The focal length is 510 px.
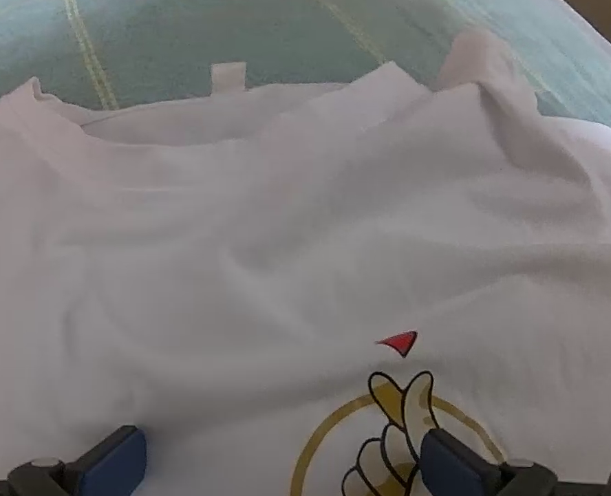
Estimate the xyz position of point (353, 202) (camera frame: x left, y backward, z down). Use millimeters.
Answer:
(-19, -203, -18)

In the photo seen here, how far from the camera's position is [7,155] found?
20.2 cm

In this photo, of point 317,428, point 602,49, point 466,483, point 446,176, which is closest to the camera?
point 466,483

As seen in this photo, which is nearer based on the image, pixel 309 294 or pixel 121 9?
pixel 309 294

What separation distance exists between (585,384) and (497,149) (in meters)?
0.12

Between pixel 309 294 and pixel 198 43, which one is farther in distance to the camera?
pixel 198 43

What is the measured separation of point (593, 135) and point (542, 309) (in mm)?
204

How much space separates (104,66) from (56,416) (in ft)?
0.66

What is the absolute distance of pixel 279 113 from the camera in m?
0.25

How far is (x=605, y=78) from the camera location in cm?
45.0

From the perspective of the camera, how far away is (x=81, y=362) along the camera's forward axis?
149 millimetres

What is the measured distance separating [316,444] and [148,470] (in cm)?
5.3

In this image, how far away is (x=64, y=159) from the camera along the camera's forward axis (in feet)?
0.68

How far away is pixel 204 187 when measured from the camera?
206mm

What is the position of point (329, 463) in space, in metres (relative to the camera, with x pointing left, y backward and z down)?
(-0.008, -0.150, 0.066)

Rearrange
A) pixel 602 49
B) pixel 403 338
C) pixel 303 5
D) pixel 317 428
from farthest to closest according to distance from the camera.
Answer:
pixel 602 49, pixel 303 5, pixel 403 338, pixel 317 428

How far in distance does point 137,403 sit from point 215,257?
0.195ft

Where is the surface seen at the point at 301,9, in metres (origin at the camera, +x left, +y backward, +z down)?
(0.001, -0.342, -0.172)

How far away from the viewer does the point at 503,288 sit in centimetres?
20.2

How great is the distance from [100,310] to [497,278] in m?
0.15

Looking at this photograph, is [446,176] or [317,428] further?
[446,176]

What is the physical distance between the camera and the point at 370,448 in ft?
0.51

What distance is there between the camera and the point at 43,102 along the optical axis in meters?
0.23
